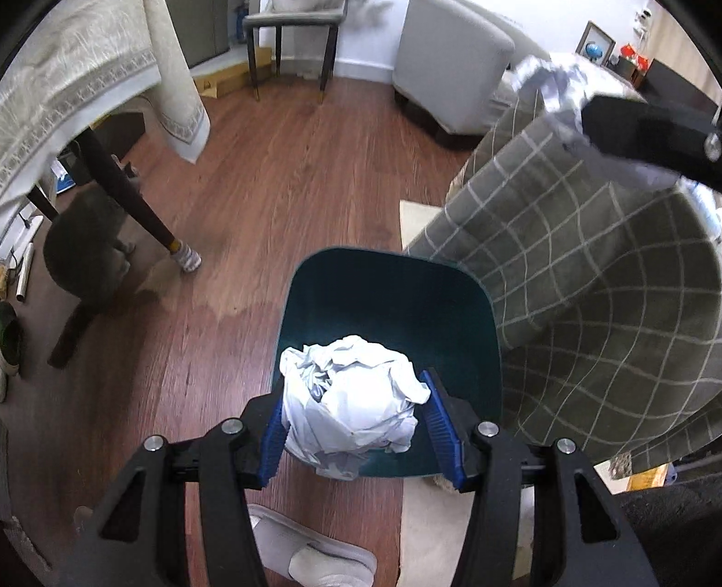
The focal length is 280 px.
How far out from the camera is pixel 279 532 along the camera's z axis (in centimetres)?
34.0

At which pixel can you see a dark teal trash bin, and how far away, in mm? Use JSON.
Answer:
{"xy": [389, 296], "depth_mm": 378}

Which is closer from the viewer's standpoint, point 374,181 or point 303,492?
point 303,492

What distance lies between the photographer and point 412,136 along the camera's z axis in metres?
0.976

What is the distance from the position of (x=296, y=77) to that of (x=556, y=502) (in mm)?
1746

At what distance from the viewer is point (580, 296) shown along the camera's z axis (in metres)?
0.183

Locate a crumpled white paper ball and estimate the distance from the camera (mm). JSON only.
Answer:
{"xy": [361, 410], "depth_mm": 93}

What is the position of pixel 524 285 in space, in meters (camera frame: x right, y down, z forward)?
(0.157, -0.009, 0.240)

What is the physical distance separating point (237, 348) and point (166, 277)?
10.42 inches

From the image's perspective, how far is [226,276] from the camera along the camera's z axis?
0.574 metres

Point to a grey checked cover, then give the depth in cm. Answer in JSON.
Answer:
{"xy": [591, 296], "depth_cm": 18.0}

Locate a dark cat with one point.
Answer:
[80, 259]

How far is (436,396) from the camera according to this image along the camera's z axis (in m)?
0.096

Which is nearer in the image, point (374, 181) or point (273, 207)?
point (273, 207)

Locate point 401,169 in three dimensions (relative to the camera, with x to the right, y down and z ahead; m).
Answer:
(0.131, -0.402, 0.845)

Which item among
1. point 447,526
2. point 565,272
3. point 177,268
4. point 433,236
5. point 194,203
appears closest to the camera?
point 565,272

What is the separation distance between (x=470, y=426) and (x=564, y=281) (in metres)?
0.180

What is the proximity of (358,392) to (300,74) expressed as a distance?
5.738 ft

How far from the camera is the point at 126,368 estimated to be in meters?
0.432

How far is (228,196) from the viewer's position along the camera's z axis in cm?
69.0

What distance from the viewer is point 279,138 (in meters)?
0.853
